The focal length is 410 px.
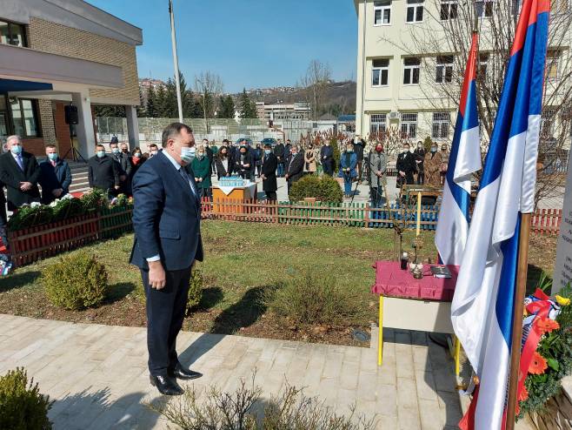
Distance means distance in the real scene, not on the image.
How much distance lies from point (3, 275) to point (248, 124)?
4383cm

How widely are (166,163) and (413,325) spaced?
2487 millimetres

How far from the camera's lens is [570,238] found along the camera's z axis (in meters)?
3.44

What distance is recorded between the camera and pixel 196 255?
348 centimetres

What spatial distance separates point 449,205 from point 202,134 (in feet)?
143

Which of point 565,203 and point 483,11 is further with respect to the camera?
point 483,11

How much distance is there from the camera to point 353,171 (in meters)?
14.6

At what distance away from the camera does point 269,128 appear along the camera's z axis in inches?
1923

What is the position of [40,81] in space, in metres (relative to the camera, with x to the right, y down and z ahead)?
(-10.38, -5.64, 17.34)

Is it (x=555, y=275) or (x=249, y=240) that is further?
(x=249, y=240)

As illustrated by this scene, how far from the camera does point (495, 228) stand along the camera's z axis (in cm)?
233

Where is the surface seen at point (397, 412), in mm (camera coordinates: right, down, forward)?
(861, 1518, 3162)

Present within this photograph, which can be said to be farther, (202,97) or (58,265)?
(202,97)

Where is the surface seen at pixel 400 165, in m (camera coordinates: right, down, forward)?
(3.76, -1.61, 13.48)

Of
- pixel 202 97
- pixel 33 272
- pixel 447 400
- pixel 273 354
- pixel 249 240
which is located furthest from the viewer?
pixel 202 97

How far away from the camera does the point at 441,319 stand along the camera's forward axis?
11.5 ft

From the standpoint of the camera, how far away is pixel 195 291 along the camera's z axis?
493 centimetres

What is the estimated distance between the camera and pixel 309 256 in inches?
305

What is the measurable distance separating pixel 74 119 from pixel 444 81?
64.9ft

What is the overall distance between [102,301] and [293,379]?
315 centimetres

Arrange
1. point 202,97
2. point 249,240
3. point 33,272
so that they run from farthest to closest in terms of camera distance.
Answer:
point 202,97, point 249,240, point 33,272

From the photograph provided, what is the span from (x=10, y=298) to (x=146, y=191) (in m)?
4.12

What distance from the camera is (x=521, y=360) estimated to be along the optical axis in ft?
8.81
